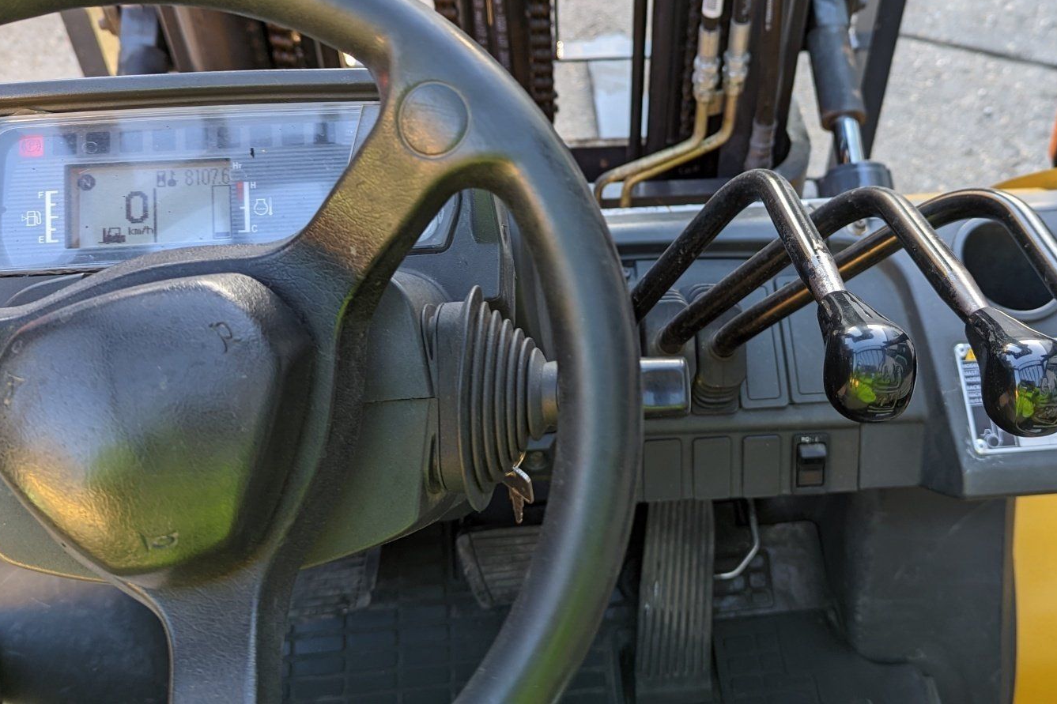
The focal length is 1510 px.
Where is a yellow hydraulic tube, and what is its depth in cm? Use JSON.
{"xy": [700, 124], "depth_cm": 131.6}
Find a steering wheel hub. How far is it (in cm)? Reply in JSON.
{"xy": [154, 420], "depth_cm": 60.2}
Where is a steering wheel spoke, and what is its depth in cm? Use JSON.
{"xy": [382, 188], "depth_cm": 63.7}
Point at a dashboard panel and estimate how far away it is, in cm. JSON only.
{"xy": [156, 179], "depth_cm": 83.1}
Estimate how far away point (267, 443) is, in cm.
62.3
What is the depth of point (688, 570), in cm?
114.2
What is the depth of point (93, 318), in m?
0.619
